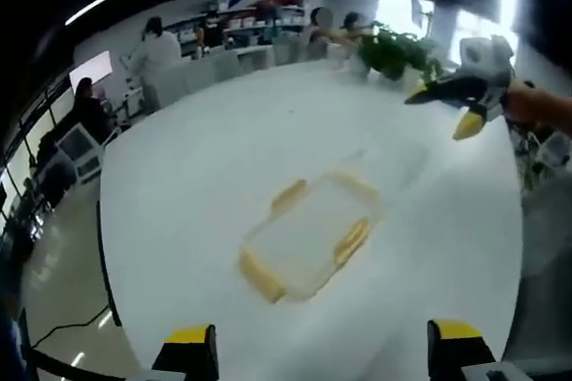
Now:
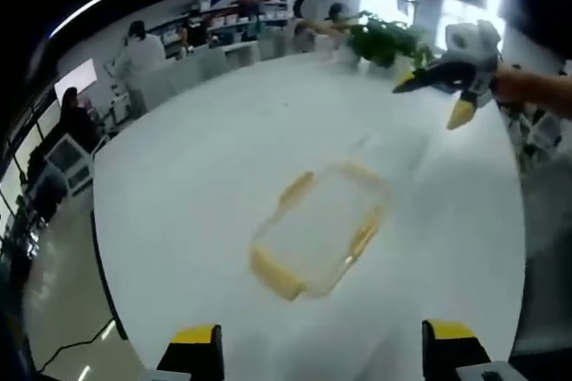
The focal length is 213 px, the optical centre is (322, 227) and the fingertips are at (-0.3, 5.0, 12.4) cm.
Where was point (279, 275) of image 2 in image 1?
[264, 278]
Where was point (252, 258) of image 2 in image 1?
[241, 261]
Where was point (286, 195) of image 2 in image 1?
[278, 201]
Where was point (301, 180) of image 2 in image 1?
[294, 186]
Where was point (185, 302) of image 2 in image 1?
[178, 299]
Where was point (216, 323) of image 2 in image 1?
[209, 323]
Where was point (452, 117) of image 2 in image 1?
[458, 128]
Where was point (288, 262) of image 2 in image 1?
[274, 266]
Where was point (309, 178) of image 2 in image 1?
[303, 185]
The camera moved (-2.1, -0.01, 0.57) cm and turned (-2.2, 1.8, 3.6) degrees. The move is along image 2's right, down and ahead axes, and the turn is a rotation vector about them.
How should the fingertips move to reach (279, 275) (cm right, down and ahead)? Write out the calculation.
Match in image 1: (264, 278)
Lens distortion: small
With the camera's turn undone = (264, 278) rotated by (2.2, -1.8, -3.6) degrees = (260, 274)
Shift in x = 260 - 279 = -19 px
Pixels from centre = 260 - 322 = -62 px
Depth = (focal length · move right - pixels from centre · move ahead) / shift = (213 · (-2.1) - (-62) · 0.57) / (-19) = (-447.3 - (-35.34)) / (-19) = -411.96 / (-19) = 21.7 cm
Right of the camera ≈ -4.6 cm
Down from the camera ≈ 5.2 cm
Offset = (right, down, depth) - fingertips = (-4.6, 5.2, 21.7) - (-0.3, 5.0, 12.4) = (-4.3, 0.2, 9.3) cm
Would the fingertips close on that exact spot? no
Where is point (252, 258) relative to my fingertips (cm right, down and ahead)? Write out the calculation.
Match in image 1: (241, 261)
Lens distortion: too large to triangulate
Depth by eye ≈ 22.2 cm
Right of the camera ≈ -7.7 cm
Down from the camera ≈ 3.5 cm
Offset = (right, down, depth) - fingertips = (-7.7, 3.5, 22.2) - (-0.3, 5.0, 12.4) = (-7.4, -1.5, 9.8) cm
Would the fingertips close on that exact spot? no
